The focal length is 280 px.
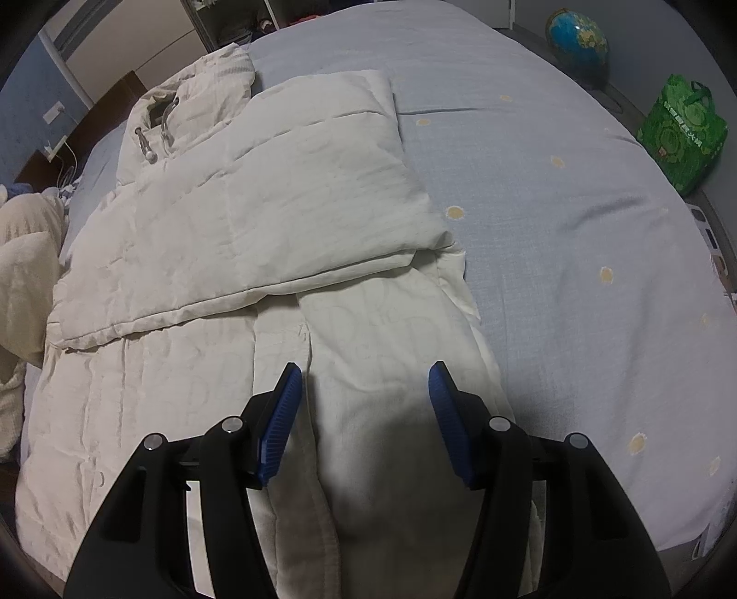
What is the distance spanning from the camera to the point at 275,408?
0.285 ft

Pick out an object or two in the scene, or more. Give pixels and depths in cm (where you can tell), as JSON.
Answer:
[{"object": "large cream padded jacket", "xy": [221, 257], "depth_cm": 15.4}, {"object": "globe", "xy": [577, 39]}, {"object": "green bag", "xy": [681, 134]}, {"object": "light blue bed", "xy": [552, 221], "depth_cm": 15.8}]

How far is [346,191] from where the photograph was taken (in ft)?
0.49

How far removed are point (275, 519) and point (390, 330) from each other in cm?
10.9

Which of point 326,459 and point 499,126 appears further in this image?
point 499,126

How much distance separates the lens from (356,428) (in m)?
0.12

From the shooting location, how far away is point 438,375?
0.10m

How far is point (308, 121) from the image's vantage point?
0.17 metres

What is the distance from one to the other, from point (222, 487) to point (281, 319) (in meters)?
0.11

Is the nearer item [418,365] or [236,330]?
[418,365]

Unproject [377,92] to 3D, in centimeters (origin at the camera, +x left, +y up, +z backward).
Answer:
(-0.7, 17.7, -19.8)

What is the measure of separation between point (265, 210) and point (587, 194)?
0.23 meters

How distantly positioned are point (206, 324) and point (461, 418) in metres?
0.16

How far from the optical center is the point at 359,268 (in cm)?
14.1

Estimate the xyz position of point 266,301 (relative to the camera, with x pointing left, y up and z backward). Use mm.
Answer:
(60, -1, -159)

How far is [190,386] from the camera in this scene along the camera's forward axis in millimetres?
141

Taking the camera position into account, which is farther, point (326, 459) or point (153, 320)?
point (153, 320)

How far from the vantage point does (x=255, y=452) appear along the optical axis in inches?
2.69
